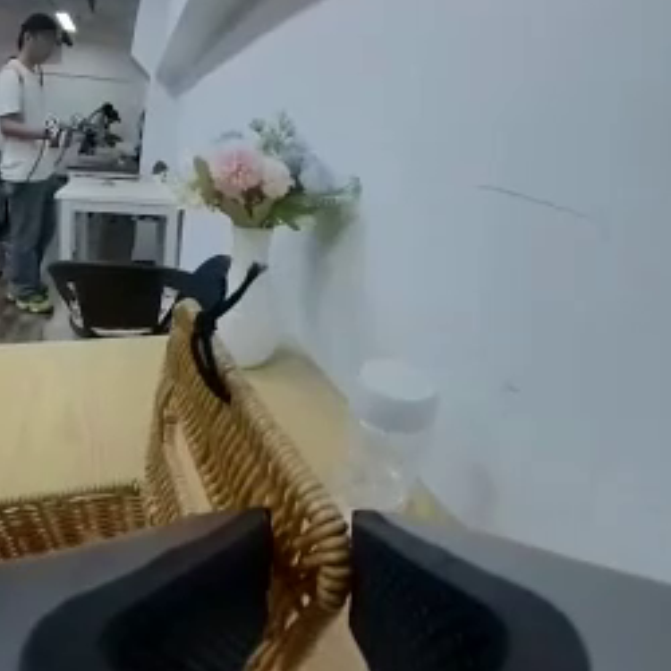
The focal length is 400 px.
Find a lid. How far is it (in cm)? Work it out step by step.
Location: (390, 398)
Endpoints: (358, 384), (434, 410)
Size in the image = √((434 - 358)² + (410 - 384)²) = 80 px
Real size ≈ 6.0 cm
Depth = focal length × real size / size in the image = 400 × 6.0 / 80 = 30.0 cm
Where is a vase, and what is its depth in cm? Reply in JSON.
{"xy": [248, 326], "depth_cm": 56.9}
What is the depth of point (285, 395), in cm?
53.6
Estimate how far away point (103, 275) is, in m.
1.156
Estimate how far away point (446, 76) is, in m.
0.362
